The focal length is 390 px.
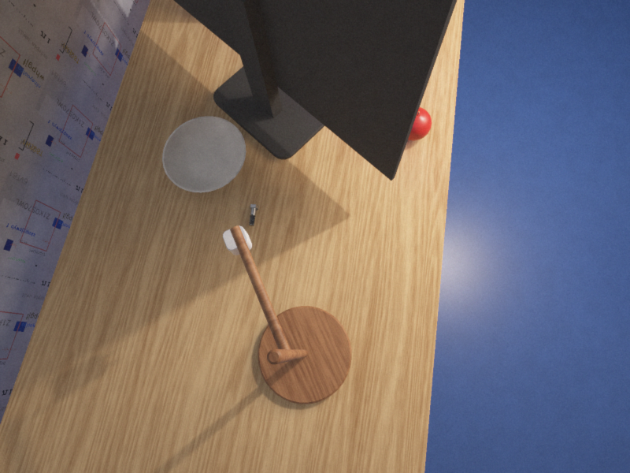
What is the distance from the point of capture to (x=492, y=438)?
1.182 metres

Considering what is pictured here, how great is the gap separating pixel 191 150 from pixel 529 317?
1.151 m

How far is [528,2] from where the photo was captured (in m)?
1.621

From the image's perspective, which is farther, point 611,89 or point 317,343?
point 611,89

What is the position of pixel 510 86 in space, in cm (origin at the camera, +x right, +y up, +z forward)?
(75.6, 58.0, 151.6)

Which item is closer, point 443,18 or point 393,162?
point 443,18

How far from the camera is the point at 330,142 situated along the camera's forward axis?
2.516 feet

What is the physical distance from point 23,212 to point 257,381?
0.545 metres

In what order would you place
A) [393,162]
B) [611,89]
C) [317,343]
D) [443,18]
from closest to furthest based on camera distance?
[443,18] → [393,162] → [317,343] → [611,89]

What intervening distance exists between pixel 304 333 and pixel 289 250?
150mm

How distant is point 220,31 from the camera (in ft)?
2.357

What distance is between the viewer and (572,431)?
1.178m

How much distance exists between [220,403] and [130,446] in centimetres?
15.7

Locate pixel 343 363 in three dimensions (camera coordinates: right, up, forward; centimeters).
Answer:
(4.7, -20.7, 63.8)

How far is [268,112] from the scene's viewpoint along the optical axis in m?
0.769

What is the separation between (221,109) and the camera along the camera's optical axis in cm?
79.5

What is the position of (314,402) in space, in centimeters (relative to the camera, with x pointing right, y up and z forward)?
(-0.1, -26.5, 62.6)

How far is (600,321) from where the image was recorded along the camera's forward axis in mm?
1261

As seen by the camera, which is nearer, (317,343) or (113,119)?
(317,343)

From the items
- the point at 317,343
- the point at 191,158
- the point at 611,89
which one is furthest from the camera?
the point at 611,89

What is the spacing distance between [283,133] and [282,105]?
0.210ft

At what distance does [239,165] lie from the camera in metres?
0.735

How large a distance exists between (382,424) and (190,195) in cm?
52.6
